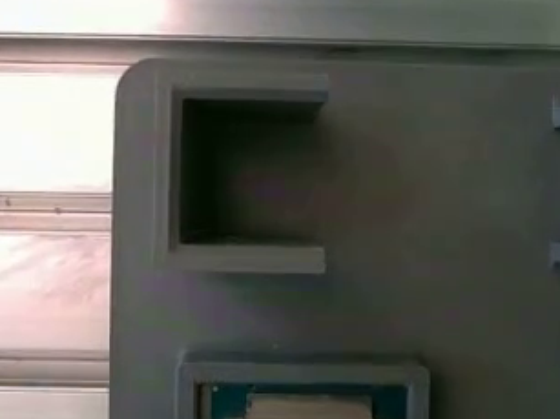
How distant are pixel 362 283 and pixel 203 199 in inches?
1.73

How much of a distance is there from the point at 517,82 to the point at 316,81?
0.066 m

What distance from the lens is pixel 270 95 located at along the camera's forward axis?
141mm

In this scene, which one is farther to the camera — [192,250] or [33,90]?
[33,90]

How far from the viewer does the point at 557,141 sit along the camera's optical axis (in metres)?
0.180

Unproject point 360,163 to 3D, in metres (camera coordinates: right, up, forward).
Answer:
(0.020, 0.011, 0.178)

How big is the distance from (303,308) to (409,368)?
2.9cm

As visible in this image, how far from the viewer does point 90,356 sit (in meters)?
0.181

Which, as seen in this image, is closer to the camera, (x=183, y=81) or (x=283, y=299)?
(x=183, y=81)

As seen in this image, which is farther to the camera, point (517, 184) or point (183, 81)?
point (517, 184)

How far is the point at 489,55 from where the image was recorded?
0.185 meters

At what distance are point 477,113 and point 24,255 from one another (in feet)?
0.387

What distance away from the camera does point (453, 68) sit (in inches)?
7.02

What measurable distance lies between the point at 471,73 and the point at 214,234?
7.4 cm

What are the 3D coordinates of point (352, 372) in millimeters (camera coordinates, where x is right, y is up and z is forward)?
(17, -37, 167)

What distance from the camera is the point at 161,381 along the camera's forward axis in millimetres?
176

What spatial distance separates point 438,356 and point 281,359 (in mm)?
40

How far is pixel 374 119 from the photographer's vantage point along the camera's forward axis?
0.178 meters

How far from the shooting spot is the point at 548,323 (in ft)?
0.595

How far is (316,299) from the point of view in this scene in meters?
0.178

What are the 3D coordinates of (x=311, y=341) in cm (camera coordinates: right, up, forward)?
(0.7, -3.2, 17.8)
